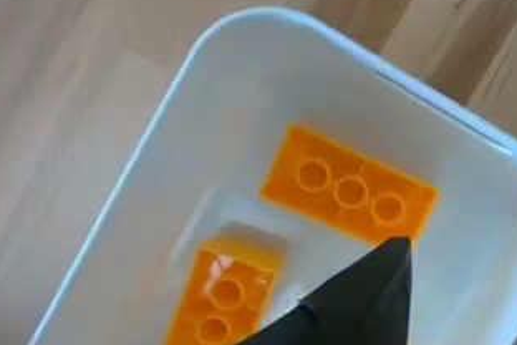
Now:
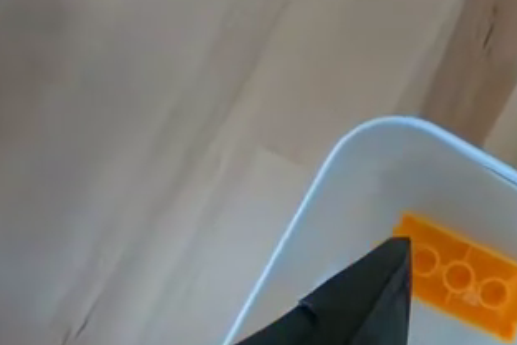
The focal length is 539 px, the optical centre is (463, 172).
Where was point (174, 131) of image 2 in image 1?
[13, 27]
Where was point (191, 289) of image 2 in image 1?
[49, 210]
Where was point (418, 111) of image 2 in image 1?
[307, 8]
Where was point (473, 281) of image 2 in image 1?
[366, 196]
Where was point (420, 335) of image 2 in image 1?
[314, 254]
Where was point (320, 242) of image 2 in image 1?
[201, 158]
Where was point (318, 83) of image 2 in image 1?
out of view
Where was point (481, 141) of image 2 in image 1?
[378, 50]
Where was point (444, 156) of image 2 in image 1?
[338, 65]
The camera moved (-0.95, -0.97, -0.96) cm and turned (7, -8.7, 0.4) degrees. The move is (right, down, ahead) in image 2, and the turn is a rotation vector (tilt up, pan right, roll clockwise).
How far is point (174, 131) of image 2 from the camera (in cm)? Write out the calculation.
Match in image 1: (13, 27)
Lens distortion: too large to triangulate
Estimated depth ≈ 24.8 cm
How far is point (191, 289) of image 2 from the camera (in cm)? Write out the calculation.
Match in image 1: (49, 210)
Lens distortion: too large to triangulate
Estimated depth ≈ 24.9 cm
